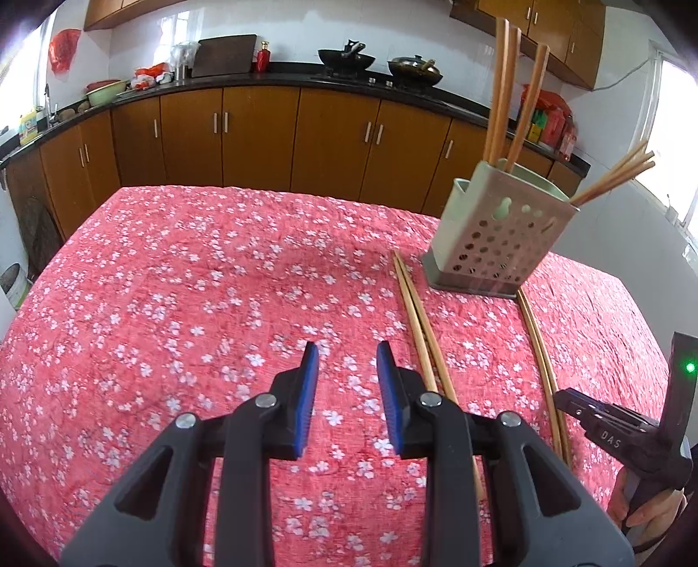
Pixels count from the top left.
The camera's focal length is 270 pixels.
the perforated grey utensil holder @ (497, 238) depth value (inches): 8.9
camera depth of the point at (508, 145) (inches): 46.0
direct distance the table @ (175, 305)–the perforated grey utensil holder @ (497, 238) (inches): 11.9
